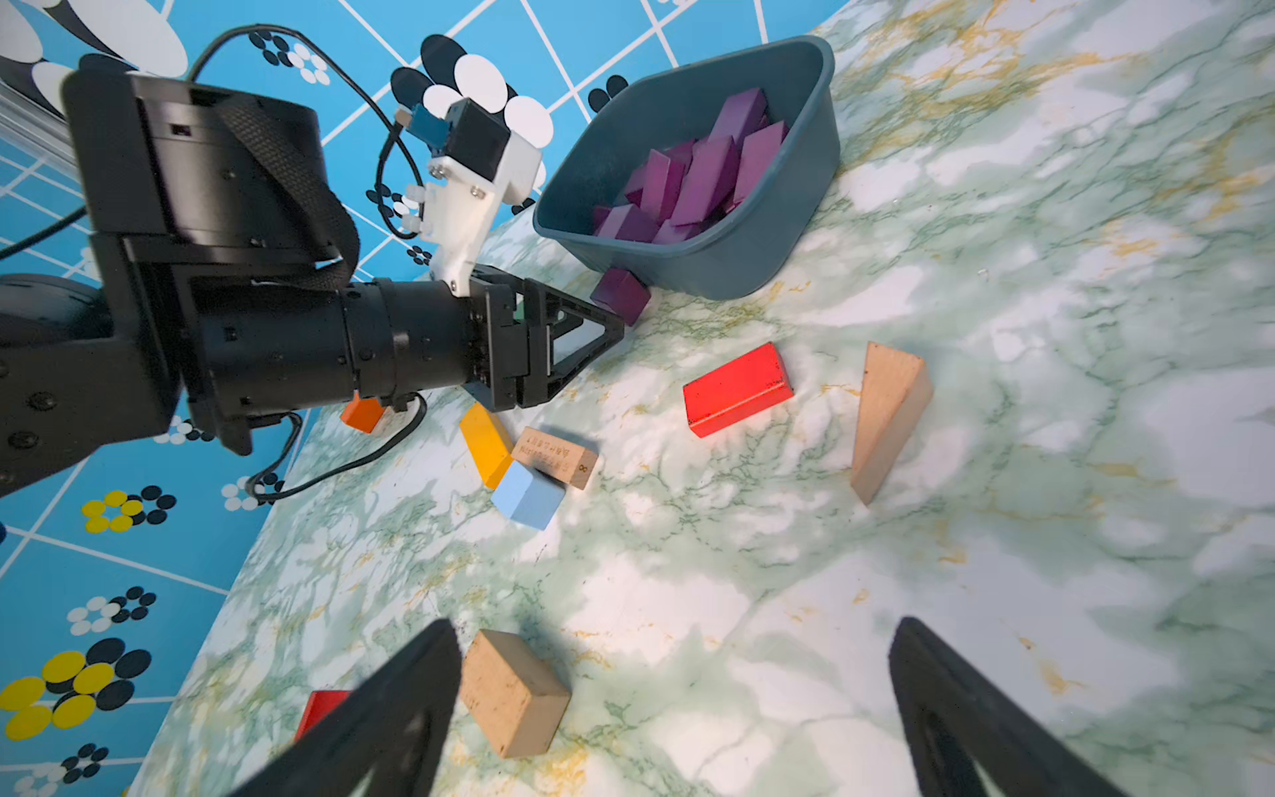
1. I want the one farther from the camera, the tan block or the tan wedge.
the tan block
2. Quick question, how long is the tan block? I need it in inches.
about 2.5 inches
